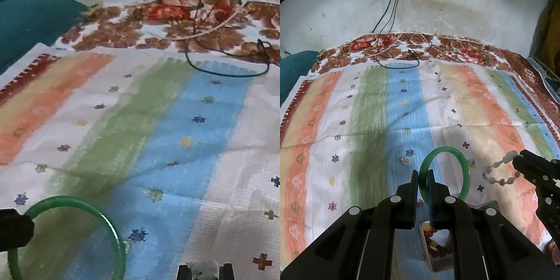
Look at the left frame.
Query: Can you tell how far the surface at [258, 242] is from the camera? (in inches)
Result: 11.5
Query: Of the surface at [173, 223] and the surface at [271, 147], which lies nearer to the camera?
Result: surface at [173, 223]
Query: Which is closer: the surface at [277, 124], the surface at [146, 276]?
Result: surface at [146, 276]
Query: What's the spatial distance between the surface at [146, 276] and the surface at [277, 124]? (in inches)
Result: 12.6
